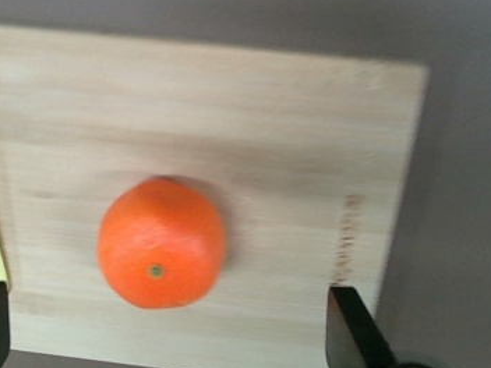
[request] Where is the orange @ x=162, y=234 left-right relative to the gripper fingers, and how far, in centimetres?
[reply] Left: 1.1 centimetres
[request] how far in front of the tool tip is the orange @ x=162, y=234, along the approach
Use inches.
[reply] 5.0 inches
